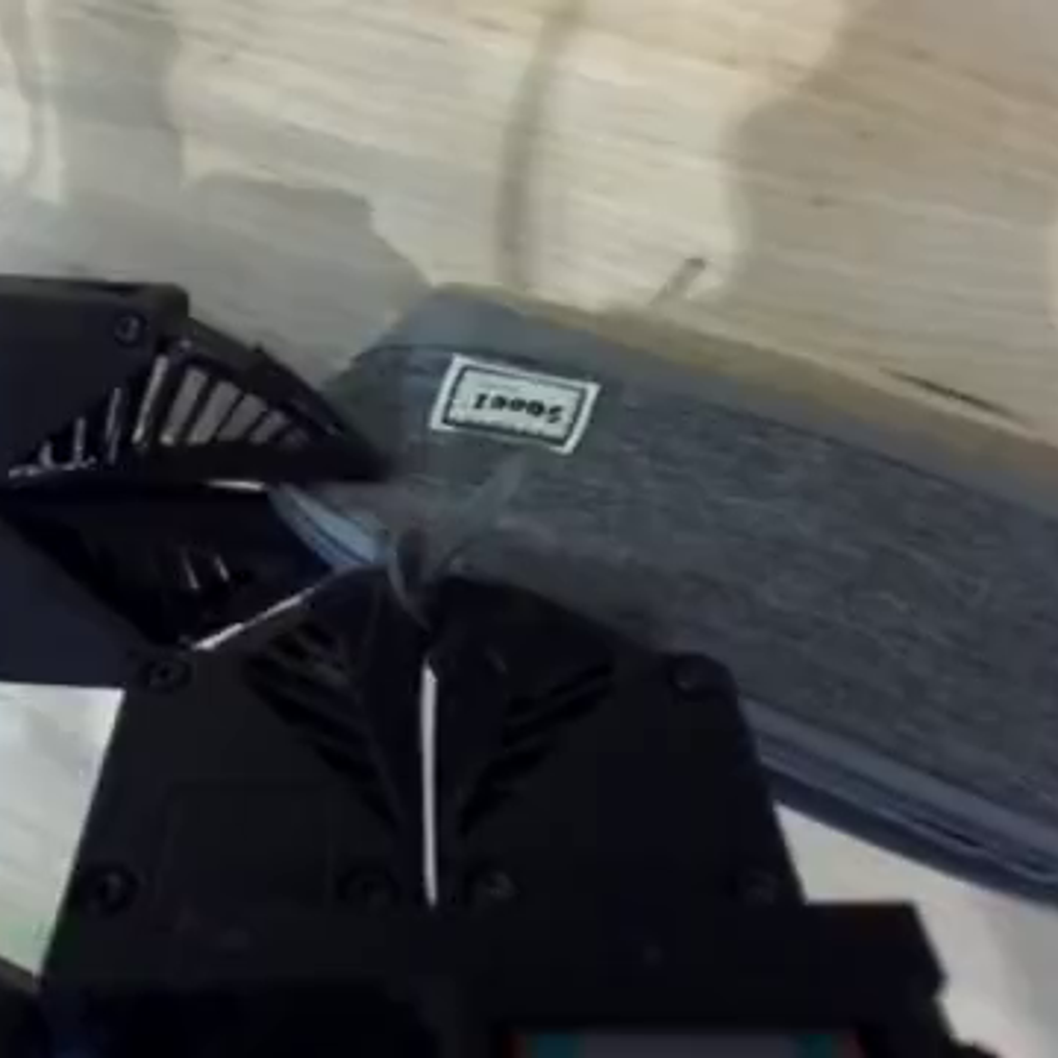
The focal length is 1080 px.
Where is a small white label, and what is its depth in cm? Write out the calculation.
Pixel: (509, 401)
Edge pixels: (439, 391), (586, 421)
Span in the image = √((586 − 439)² + (421 − 391)²) = 150 px
True span ≈ 3.6 cm
Depth = focal length × true span ÷ span in the image = 1080 × 3.6 ÷ 150 = 25.9 cm
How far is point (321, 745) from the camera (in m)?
0.14
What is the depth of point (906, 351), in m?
0.26
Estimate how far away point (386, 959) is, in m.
0.10
